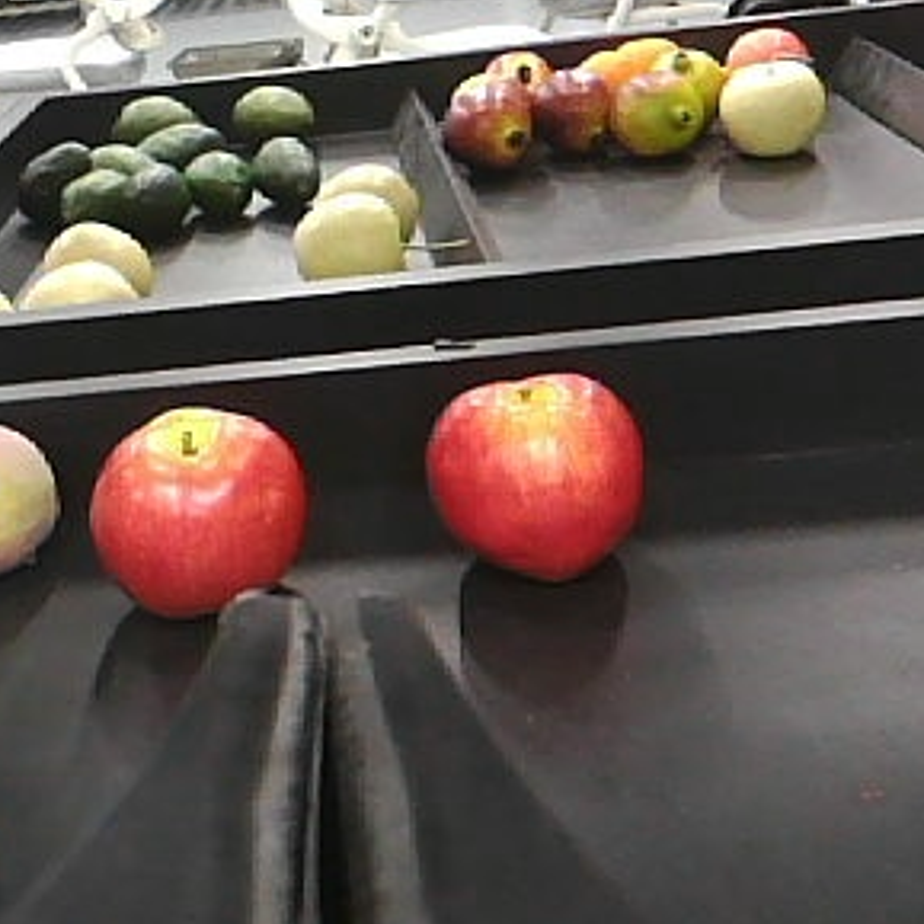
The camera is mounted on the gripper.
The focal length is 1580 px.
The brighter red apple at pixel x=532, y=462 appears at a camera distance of 68.1 cm.
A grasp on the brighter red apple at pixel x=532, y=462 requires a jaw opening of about 9.3 cm.
